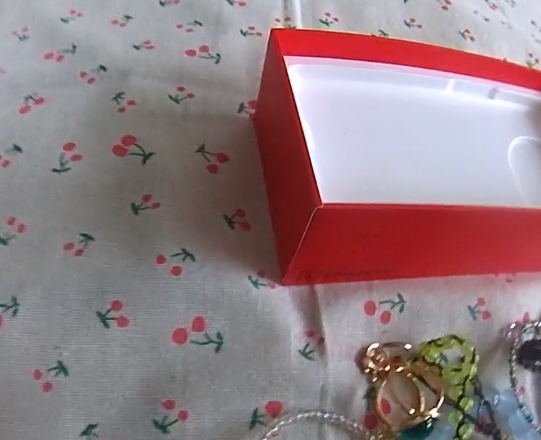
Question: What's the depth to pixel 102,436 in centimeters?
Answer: 14.7

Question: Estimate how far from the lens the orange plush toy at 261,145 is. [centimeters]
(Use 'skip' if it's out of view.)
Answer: skip

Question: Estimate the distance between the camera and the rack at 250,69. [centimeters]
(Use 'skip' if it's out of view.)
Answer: skip

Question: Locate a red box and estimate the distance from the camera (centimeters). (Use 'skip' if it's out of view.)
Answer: 451,158, 19.5 centimeters

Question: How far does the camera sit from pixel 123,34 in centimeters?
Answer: 24.6

